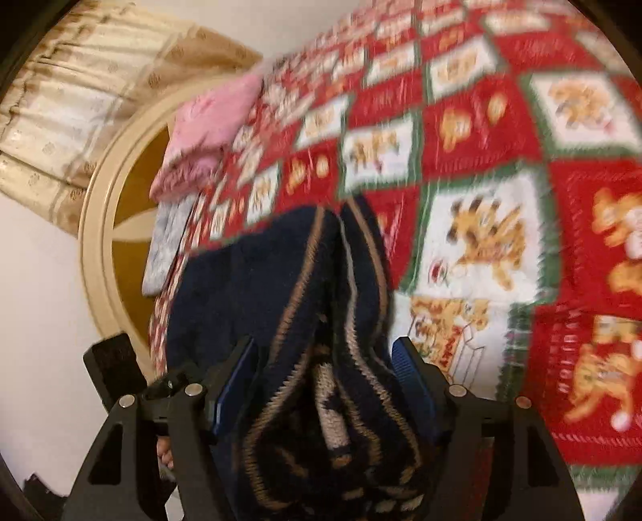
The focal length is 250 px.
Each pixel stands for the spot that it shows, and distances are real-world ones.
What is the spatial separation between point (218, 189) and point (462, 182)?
1.914 feet

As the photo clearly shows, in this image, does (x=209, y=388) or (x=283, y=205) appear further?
(x=283, y=205)

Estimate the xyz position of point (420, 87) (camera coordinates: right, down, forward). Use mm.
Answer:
(93, -179, 170)

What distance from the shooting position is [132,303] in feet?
2.819

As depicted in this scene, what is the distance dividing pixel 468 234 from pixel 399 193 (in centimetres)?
6.1

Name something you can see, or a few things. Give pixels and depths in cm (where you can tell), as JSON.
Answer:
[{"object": "bed", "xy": [481, 120], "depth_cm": 11.7}, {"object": "round headboard", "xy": [100, 224]}]

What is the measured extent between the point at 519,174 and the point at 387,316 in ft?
0.384

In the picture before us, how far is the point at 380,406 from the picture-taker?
0.343 ft

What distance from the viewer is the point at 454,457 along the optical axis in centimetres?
4.3

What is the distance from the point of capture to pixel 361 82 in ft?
0.807

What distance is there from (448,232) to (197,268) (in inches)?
9.25

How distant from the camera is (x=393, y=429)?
0.315 ft

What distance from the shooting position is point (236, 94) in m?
0.728

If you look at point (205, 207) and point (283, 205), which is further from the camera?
point (205, 207)

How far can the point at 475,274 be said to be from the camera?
109 millimetres

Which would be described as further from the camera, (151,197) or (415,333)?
(151,197)

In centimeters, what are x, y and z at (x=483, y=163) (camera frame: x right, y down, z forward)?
(9.7, -6.8, 11.5)

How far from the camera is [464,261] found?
0.115 m
